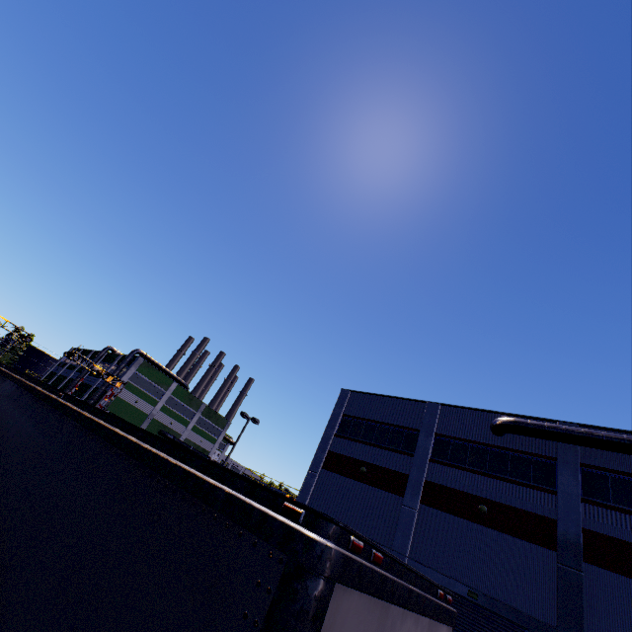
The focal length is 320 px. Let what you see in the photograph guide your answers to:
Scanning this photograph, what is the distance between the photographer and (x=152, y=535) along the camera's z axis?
200 cm

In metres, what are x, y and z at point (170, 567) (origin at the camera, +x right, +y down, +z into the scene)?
(-0.82, 1.42, 1.79)

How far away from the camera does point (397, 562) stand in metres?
2.09

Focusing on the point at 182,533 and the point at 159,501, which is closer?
the point at 182,533

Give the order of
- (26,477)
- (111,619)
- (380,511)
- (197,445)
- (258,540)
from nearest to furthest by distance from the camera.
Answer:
(258,540) → (111,619) → (26,477) → (380,511) → (197,445)

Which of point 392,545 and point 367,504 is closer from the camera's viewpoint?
point 392,545

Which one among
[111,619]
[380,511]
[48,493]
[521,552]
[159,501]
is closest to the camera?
[111,619]

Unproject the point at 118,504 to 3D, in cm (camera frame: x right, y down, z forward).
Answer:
(-147, 140, 236)

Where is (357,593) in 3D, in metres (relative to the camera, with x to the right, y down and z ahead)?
(0.22, 1.45, 1.65)

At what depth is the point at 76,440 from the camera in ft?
11.0

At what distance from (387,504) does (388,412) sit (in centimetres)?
666

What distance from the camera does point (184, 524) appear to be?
194 cm

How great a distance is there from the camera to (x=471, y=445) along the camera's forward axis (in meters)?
21.0

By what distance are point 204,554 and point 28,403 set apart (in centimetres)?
510

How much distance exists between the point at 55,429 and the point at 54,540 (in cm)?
181

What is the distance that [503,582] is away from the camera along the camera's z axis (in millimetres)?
16047

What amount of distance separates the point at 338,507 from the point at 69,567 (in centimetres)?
2388

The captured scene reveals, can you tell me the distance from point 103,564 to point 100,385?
66142 mm

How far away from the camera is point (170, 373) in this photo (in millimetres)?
60188

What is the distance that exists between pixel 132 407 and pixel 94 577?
61.9 m

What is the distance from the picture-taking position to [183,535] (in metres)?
1.89

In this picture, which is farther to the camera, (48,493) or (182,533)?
(48,493)

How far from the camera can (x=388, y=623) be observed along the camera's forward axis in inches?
74.9
